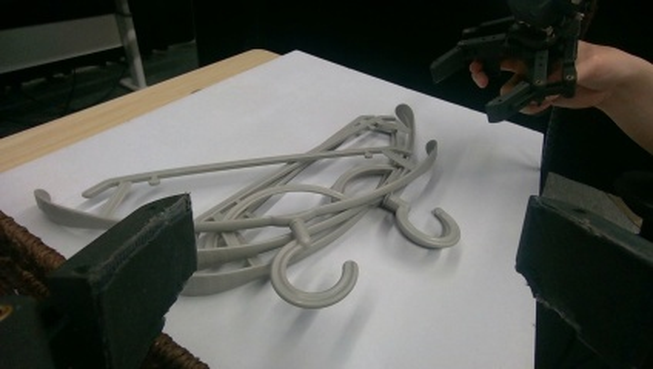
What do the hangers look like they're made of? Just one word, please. Plastic
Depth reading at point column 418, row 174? 407 millimeters.
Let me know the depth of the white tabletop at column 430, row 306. 283 millimeters.
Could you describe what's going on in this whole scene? A few grey clothes hangers lie tangled together on a white surface with a light wooden edge. Dark gripper jaws frame the view on both sides, with part of a woven brown item at the lower left. At the upper right, a person's hand is next to another black gripper-like device.
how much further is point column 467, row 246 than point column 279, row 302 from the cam 75 millimeters.
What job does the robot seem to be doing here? Probably picking up or sorting clothes hangers
